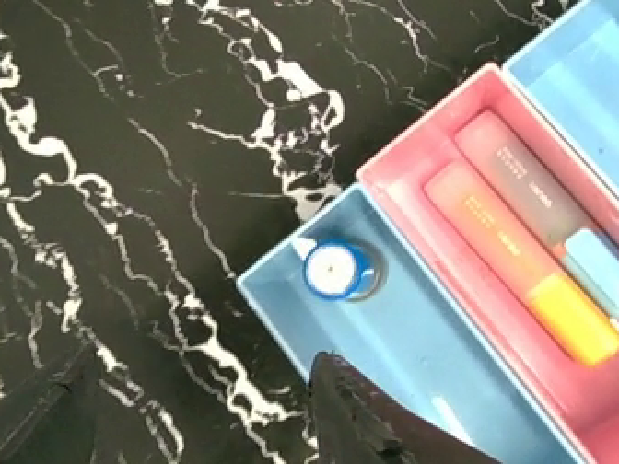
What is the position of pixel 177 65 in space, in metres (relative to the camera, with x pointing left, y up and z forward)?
(0.079, 0.100, 0.430)

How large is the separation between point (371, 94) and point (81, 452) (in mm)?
309

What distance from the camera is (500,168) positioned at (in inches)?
14.48

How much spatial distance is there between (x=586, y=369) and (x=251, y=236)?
18.5 cm

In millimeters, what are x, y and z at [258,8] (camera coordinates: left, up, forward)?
(30, 129, 421)

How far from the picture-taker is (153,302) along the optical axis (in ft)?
1.38

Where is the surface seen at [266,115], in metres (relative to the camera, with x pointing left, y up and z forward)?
(0.026, 0.067, 0.415)

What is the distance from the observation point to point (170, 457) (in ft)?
1.35

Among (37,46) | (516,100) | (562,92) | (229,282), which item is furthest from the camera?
(37,46)

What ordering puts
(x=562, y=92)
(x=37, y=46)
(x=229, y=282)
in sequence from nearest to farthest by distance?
(x=562, y=92)
(x=229, y=282)
(x=37, y=46)

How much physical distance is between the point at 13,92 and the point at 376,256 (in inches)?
10.25

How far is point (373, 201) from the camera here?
1.061 ft

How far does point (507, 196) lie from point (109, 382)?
250 millimetres

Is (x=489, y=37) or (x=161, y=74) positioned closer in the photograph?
(x=489, y=37)

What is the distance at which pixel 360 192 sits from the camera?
33.8 cm

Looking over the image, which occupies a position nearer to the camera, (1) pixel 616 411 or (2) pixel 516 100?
(2) pixel 516 100

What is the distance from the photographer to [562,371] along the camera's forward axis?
369 mm

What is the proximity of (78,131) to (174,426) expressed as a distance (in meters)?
0.19

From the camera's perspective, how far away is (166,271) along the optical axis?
1.383ft

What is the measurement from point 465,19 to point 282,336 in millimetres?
195

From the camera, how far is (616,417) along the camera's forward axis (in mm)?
360

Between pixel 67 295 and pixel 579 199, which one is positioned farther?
pixel 67 295

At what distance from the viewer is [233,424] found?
0.41 meters
